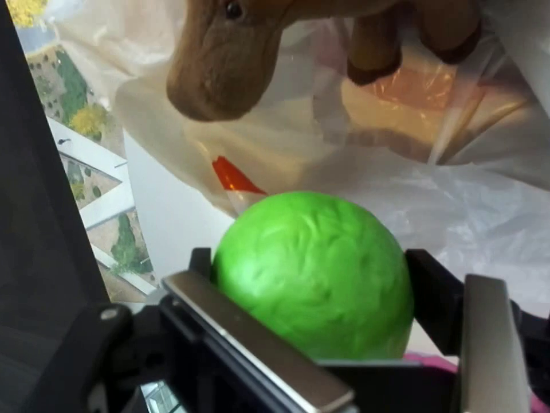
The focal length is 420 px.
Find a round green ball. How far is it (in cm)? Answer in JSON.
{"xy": [315, 275], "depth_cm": 12.3}
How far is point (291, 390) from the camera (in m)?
0.074
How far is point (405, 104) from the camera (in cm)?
27.3
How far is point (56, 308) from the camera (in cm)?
105.4
